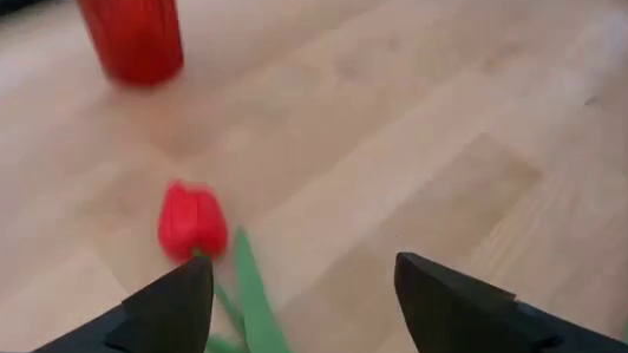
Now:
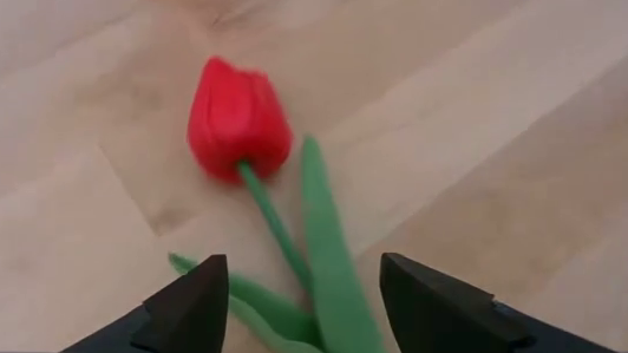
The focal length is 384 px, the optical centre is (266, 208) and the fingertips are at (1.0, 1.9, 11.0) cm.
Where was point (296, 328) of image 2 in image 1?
out of view
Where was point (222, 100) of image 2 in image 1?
[179, 211]
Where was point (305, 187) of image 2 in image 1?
[238, 262]
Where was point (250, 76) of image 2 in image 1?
[197, 194]
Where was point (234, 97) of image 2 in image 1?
[186, 209]
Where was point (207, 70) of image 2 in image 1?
[169, 190]
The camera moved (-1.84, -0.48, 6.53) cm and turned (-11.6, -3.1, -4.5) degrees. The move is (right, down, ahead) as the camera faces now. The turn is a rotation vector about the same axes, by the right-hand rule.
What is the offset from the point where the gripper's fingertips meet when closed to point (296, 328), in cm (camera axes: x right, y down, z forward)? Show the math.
Same point in image 1: out of view, so can't triangulate
Depth: about 12.8 cm
Right of the camera = (x - centre x) * depth / focal length = (296 - 266) * 12.8 / 384 = 1.0 cm
Down from the camera = (y - centre y) * depth / focal length = (328 - 208) * 12.8 / 384 = 4.0 cm
Offset = (right, down, depth) - fingertips = (1.0, 4.0, 12.8) - (1.0, 1.9, 11.0) = (0.0, 2.1, 1.8) cm
Between the fingers? no
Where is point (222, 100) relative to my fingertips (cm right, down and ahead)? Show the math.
Same point in image 1: (179, 211)
Lens distortion: small
With the camera's turn undone = (179, 211) rotated by (11.6, 3.1, 4.5) degrees = (202, 127)
Parallax in y = 127 - 100 = 27 px
Pixels from centre = 127 - 208 = -81 px
Depth = (focal length * move down - pixels from centre * move ahead) / parallax = (384 * (-0.48) - (-81) * 6.53) / 27 = (-184.32 - (-528.93)) / 27 = 344.61 / 27 = 12.8 cm
Right of the camera = (x - centre x) * depth / focal length = (222 - 266) * 12.8 / 384 = -1.5 cm
Down from the camera = (y - centre y) * depth / focal length = (100 - 208) * 12.8 / 384 = -3.6 cm
Offset = (right, down, depth) - fingertips = (-1.5, -3.6, 12.8) - (1.0, 1.9, 11.0) = (-2.5, -5.5, 1.8) cm
Between the fingers? no
